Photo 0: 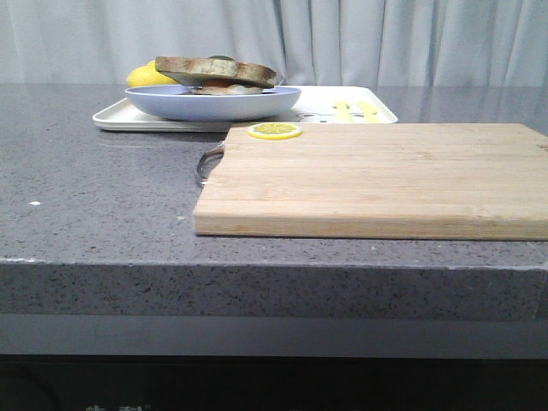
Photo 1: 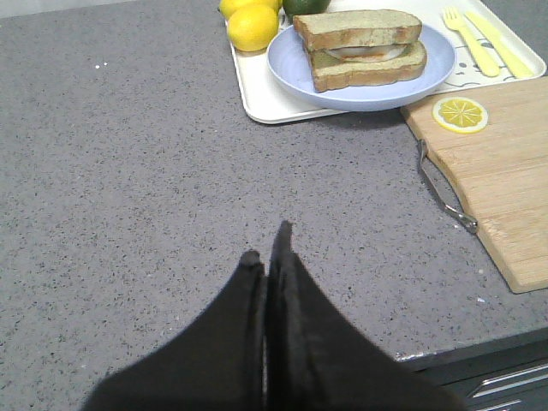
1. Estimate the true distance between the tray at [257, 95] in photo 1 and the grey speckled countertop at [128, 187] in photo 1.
Approx. 19.4 centimeters.
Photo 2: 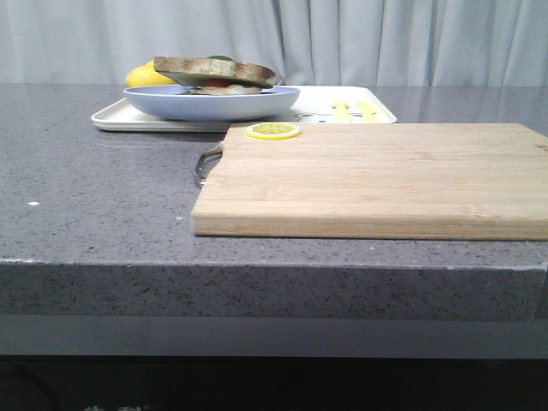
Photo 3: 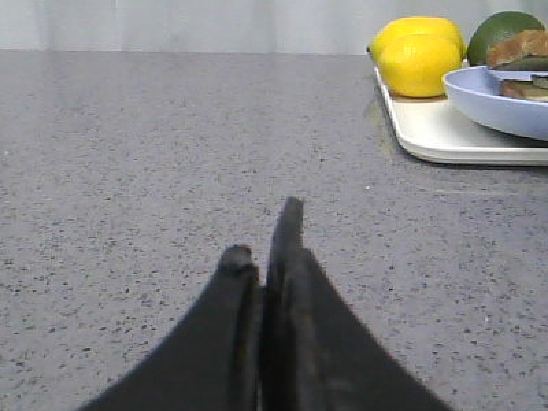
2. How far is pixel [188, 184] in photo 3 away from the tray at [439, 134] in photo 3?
Approx. 19.6 centimeters.
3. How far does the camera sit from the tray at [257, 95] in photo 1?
Approx. 52.2 centimeters.
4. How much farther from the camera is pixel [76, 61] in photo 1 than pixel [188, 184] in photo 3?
17.1 centimeters.
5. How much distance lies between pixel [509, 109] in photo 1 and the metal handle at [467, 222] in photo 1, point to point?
Approx. 16.8 centimeters.
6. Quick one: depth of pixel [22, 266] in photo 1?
Approx. 38.1 centimeters.
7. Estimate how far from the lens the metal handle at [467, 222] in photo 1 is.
Approx. 37.7 centimeters.
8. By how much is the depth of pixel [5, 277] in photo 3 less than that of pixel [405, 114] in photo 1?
15.2 centimeters.
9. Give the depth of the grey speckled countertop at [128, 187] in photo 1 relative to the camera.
Approx. 43.7 centimeters.
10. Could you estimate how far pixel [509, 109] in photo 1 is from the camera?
Approx. 46.4 centimeters.
